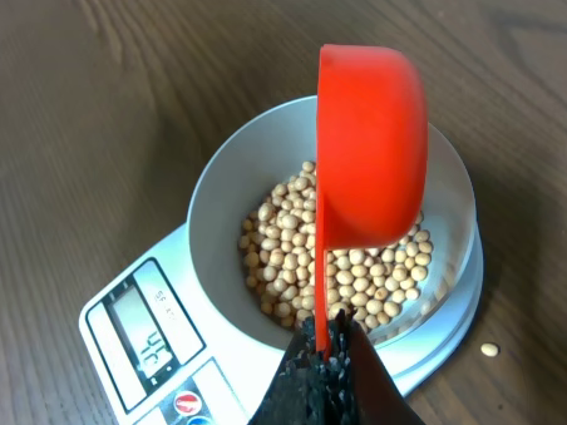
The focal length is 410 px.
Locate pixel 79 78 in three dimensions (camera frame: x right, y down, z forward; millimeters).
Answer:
(-181, -120, 377)

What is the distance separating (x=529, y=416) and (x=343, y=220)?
0.541 ft

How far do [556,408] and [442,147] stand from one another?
0.14 metres

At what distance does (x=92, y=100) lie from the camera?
0.36m

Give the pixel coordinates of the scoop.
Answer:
(370, 146)

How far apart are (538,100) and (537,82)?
17 millimetres

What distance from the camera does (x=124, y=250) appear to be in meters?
0.28

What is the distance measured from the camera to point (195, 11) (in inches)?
15.08

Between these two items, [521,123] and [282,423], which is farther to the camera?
[521,123]

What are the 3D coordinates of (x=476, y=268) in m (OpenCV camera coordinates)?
(0.092, 0.027, 0.186)

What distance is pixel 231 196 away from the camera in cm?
20.2

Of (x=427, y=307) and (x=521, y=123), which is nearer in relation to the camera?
(x=427, y=307)

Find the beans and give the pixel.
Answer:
[334,258]

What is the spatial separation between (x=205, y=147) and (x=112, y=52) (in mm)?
158

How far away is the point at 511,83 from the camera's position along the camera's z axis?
0.27m

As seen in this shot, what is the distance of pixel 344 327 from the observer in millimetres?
87

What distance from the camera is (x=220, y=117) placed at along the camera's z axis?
1.042 ft

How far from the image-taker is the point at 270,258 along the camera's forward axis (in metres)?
0.20

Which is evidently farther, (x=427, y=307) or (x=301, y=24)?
(x=301, y=24)
